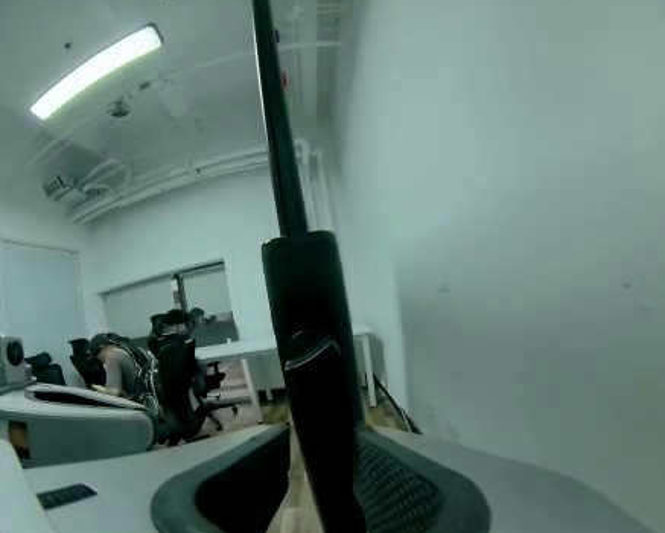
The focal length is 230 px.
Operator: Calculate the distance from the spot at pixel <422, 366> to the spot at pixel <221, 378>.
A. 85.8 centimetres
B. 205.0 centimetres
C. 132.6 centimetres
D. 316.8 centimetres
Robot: B. 205.0 centimetres
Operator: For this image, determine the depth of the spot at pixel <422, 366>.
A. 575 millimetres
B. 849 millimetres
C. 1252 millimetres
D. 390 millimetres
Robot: C. 1252 millimetres
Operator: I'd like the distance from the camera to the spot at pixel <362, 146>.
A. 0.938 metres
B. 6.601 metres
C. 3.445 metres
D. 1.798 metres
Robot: D. 1.798 metres
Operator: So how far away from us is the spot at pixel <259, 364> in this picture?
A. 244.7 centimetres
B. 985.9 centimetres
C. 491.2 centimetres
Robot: A. 244.7 centimetres
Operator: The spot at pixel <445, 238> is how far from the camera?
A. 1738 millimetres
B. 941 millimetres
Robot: B. 941 millimetres
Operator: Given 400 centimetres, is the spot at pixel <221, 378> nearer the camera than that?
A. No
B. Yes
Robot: B. Yes
